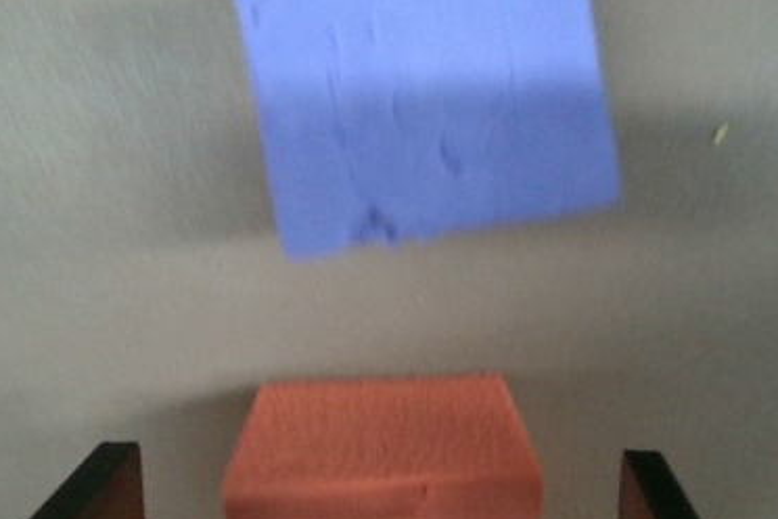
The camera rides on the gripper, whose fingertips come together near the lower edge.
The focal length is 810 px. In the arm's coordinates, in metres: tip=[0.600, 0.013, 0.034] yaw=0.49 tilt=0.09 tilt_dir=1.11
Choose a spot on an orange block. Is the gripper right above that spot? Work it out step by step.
Orange block: pixel (381, 517)
Going straight down, the gripper lands at: (382, 495)
Offset right in the image ≈ 0.000 m
Offset up in the image ≈ 0.002 m
Image right, in the arm's axes = (cos(yaw), sin(yaw)) = (cos(0.49), sin(0.49)) = (0.882, 0.471)
Image up, in the arm's axes = (-sin(yaw), cos(yaw)) = (-0.471, 0.882)
Move = offset right * image right + offset up * image up = 0.000 * (0.882, 0.471) + 0.002 * (-0.471, 0.882) = (-0.001, 0.002) m
Target = tip + move = (0.600, 0.013) + (-0.001, 0.002) = (0.599, 0.015) m
Length of the move = sqrt((-0.001)^2 + 0.002^2) = 0.002 m
Lined up (within 0.02 m)? 0.002 < 0.02, so yes
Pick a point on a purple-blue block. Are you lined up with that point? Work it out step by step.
Purple-blue block: pixel (423, 59)
Going straight down, the gripper lands at: (382, 495)
Offset right in the image ≈ 0.009 m
Offset up in the image ≈ 0.085 m
Image right, in the arm's axes = (cos(yaw), sin(yaw)) = (cos(0.49), sin(0.49)) = (0.882, 0.471)
Image up, in the arm's axes = (-sin(yaw), cos(yaw)) = (-0.471, 0.882)
Move = offset right * image right + offset up * image up = 0.009 * (0.882, 0.471) + 0.085 * (-0.471, 0.882) = (-0.032, 0.079) m
Target = tip + move = (0.600, 0.013) + (-0.032, 0.079) = (0.568, 0.092) m
Length of the move = sqrt((-0.032)^2 + 0.079^2) = 0.085 m
Lined up (within 0.02 m)? 0.085 >= 0.02, so no
